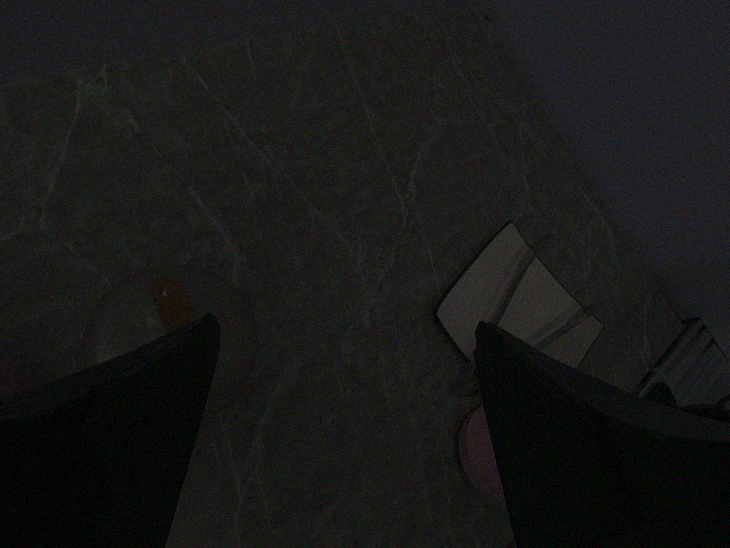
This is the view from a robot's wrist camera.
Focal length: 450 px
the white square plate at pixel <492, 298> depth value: 59.9 cm
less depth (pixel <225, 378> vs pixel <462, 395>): pixel <225, 378>
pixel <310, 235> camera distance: 53.1 cm
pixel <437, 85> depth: 70.5 cm
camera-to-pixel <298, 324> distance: 49.1 cm
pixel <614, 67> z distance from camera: 73.9 cm
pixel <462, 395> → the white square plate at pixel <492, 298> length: 13.7 cm
